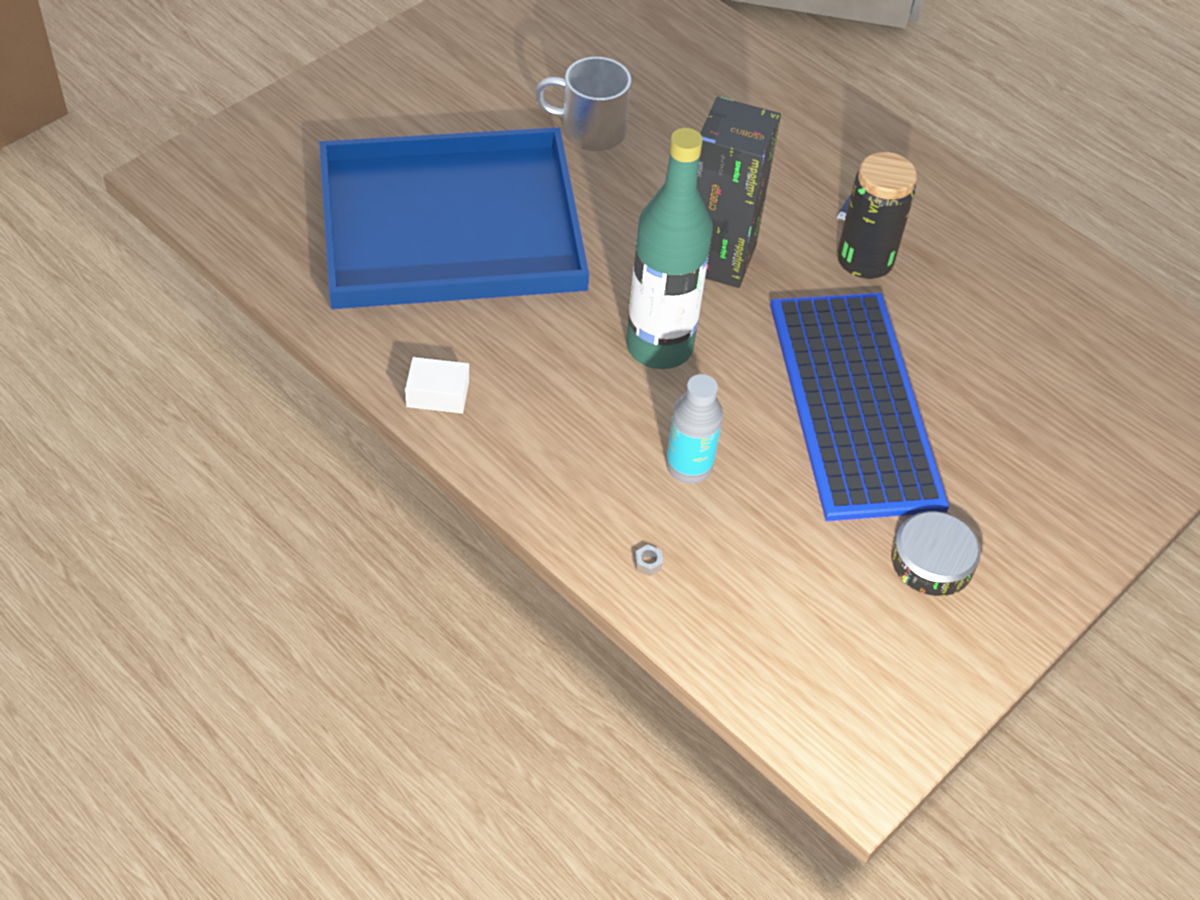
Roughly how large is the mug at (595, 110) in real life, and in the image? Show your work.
Real span ~ 11.1 cm
Edge pixels: (571, 65), (615, 146)
Span in the image = sqrt((615 - 571)**2 + (146 - 65)**2) = 92 px
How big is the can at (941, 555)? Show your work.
Real span ~ 8.3 cm
Edge pixels: (895, 540), (976, 567)
Span in the image = sqrt((976 - 895)**2 + (567 - 540)**2) = 85 px
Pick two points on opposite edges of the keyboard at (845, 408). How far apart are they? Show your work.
Real span ~ 13.1 cm
Edge pixels: (800, 420), (912, 391)
Span in the image = sqrt((912 - 800)**2 + (420 - 391)**2) = 116 px
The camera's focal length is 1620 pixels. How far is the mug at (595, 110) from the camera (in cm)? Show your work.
Depth = focal length * real span / span in the image = 1620 * 11.1 / 92 = 195.5 cm
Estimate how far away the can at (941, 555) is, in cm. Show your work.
Depth = focal length * real span / span in the image = 1620 * 8.3 / 85 = 158.2 cm
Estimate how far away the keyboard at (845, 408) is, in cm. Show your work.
Depth = focal length * real span / span in the image = 1620 * 13.1 / 116 = 182.9 cm
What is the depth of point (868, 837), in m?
1.458
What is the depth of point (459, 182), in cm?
193.5
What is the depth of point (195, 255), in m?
1.844
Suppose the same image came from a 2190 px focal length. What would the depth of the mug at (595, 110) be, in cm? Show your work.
Depth = focal length * real span / span in the image = 2190 * 11.1 / 92 = 264.2 cm
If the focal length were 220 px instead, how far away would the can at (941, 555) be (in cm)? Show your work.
Depth = focal length * real span / span in the image = 220 * 8.3 / 85 = 21.5 cm
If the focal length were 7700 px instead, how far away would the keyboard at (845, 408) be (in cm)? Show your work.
Depth = focal length * real span / span in the image = 7700 * 13.1 / 116 = 869.6 cm
